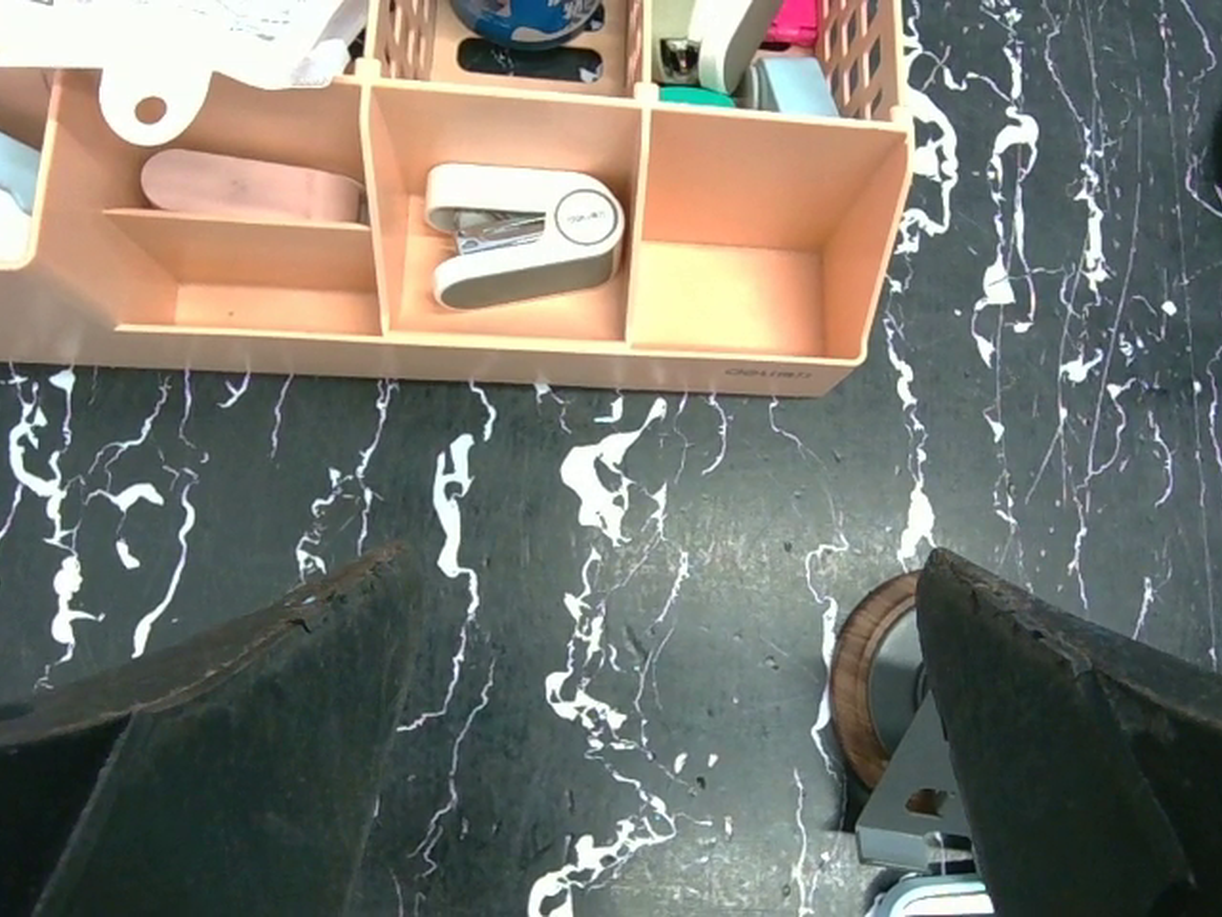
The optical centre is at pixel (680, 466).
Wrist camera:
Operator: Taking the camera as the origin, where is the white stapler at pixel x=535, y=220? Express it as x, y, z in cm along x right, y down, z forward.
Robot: (-4.8, -8.2, 27.6)
